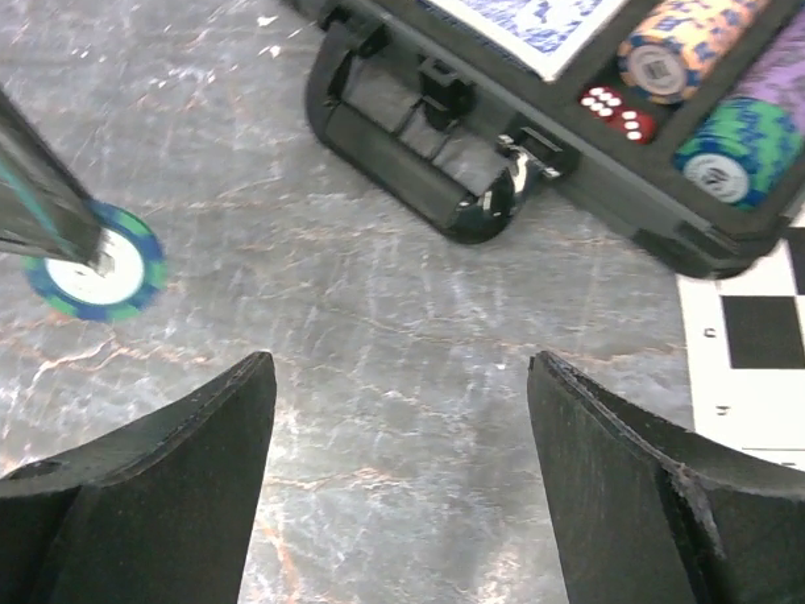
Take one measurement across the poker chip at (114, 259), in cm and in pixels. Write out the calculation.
True size ~ 3.8 cm
Edge pixels: (56, 308), (150, 229)
Size in pixels = sqrt((150 - 56)**2 + (308 - 229)**2) = 123 px
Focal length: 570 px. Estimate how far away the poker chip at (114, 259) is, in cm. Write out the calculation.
Depth = focal length * true size / size in pixels = 570 * 3.8 / 123 = 17.6 cm
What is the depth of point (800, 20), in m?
0.256
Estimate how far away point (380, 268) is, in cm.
30.1
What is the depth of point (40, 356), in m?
0.300
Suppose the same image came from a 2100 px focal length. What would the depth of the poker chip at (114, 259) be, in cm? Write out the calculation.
Depth = focal length * true size / size in pixels = 2100 * 3.8 / 123 = 64.9 cm
